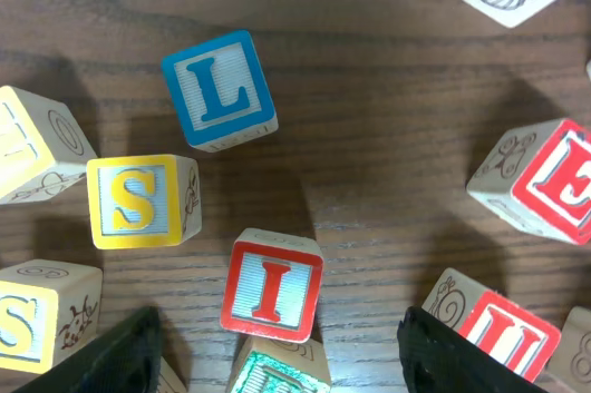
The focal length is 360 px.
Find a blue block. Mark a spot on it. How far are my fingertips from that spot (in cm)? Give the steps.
Where the fingertips would meet: at (273, 328), depth ≈ 9.5 cm
Blue block: at (213, 74), depth ≈ 11.4 cm
Forward = object depth - fingertip depth = 11.4 - 9.5 = 1.9 cm
Right of the fingertips ≈ -1.9 cm
Down from the fingertips ≈ -7.4 cm
Straight-line distance = √(forward² + right² + down²) = √(1.9² + (-1.9)² + (-7.4)²) = 7.9 cm
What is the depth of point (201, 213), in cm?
14.7
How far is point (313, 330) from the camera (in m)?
0.149
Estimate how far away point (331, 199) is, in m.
0.146
